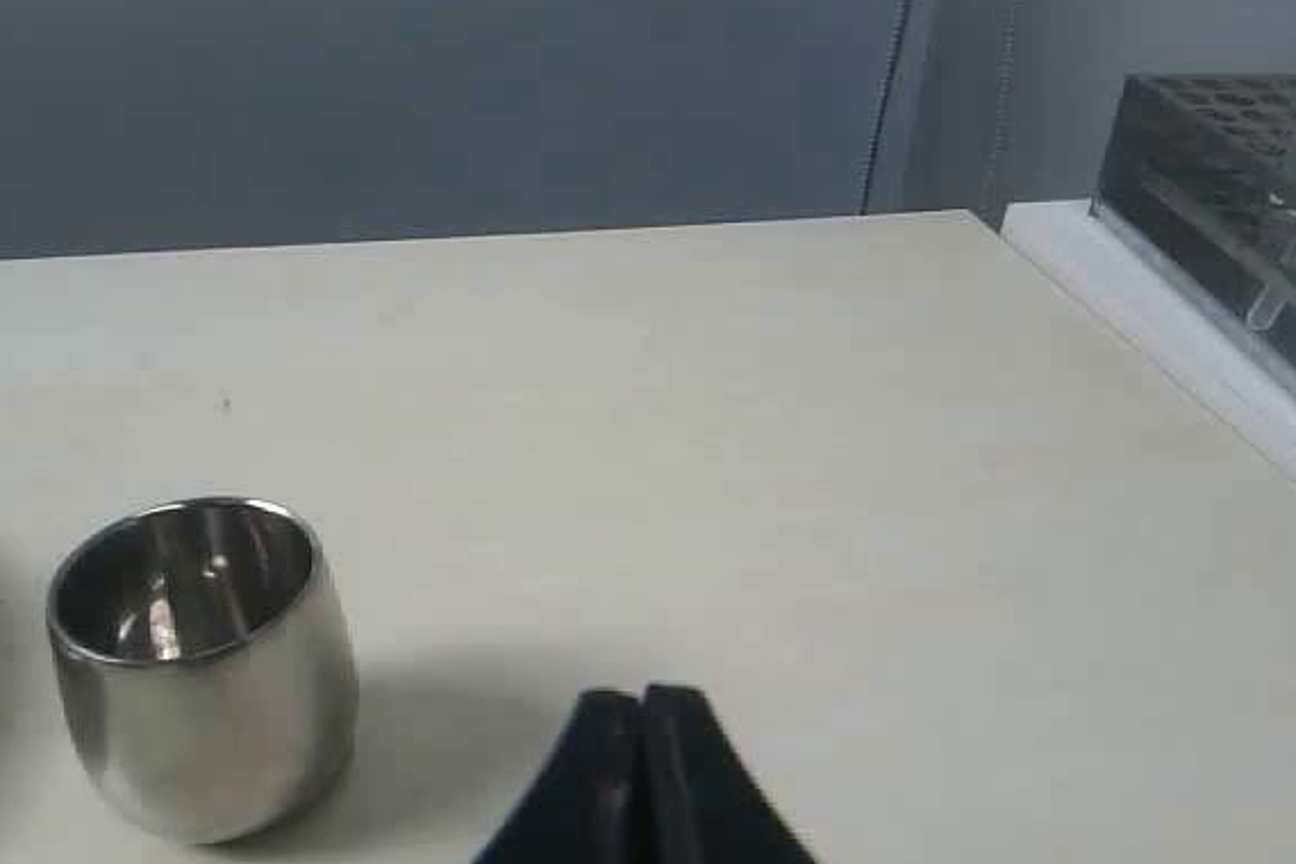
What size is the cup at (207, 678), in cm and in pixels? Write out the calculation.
Real size ≈ 9.4 cm
Opposite edges: (164, 504), (247, 837)
Apparent size = √((247 - 164)² + (837 - 504)²) = 343 px
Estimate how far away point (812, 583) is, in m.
0.417
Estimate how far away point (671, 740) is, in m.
0.101
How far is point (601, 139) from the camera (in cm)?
89.1
